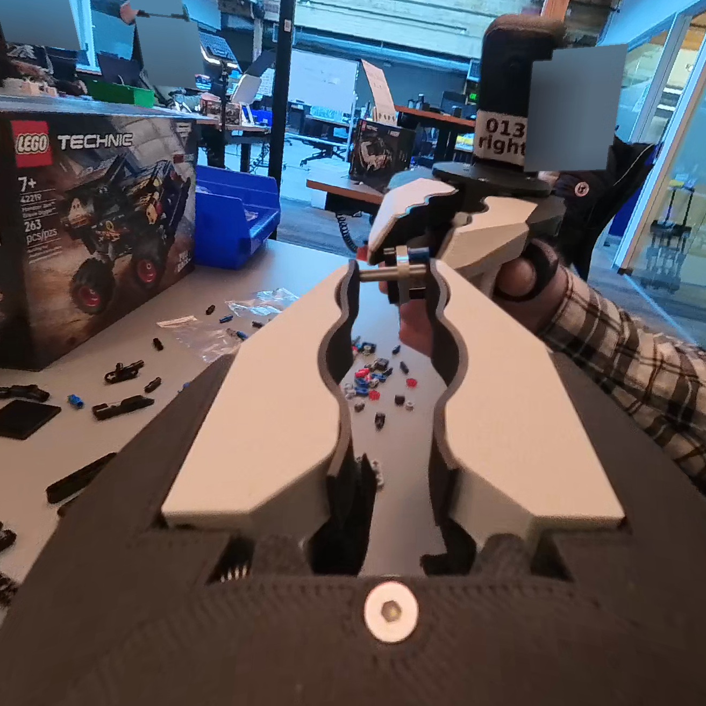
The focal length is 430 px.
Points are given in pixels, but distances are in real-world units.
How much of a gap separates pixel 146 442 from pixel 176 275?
510 millimetres

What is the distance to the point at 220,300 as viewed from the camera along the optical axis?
526 mm

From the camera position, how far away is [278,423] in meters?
0.08

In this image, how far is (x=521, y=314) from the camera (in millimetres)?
267

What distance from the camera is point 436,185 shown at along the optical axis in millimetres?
222

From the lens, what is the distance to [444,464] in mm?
71

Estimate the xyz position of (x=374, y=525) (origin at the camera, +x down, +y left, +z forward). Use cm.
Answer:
(10.5, -1.5, 28.1)

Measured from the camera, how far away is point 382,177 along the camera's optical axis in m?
1.73

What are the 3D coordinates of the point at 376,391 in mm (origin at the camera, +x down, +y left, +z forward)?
(33, -22, 396)

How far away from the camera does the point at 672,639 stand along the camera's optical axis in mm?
50

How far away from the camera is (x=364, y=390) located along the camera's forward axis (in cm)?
39.8

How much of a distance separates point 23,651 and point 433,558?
0.782 ft

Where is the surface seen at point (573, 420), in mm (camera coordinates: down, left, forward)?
(12, -40, 76)

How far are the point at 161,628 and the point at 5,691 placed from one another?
0.02 metres

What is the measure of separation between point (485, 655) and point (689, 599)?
0.093 feet

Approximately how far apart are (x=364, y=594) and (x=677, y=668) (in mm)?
34

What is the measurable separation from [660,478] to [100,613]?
8.0 cm

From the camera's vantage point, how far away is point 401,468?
1.071ft
